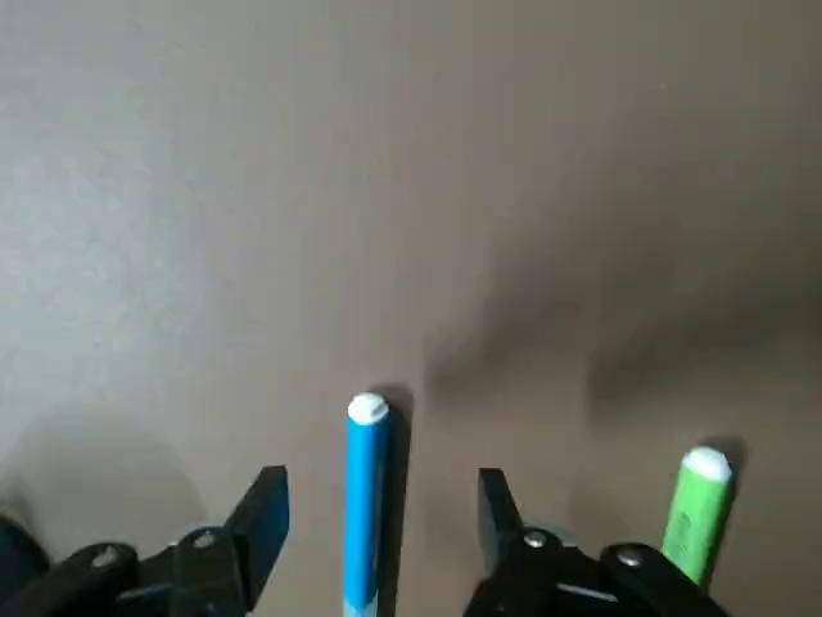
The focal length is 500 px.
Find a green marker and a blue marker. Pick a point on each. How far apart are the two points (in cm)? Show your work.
Green marker: pixel (703, 481), depth ~ 18.0 cm
Blue marker: pixel (369, 408), depth ~ 18.6 cm
Difference across the image ~ 12.5 cm
Depth difference = 18.6 - 18.0 = 0.6 cm
Total distance = sqrt(difference across the image**2 + depth difference**2) = sqrt(12.5**2 + 0.6**2) = 12.5 cm
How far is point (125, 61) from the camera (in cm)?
16.0
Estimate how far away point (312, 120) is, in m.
0.160
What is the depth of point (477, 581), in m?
0.216
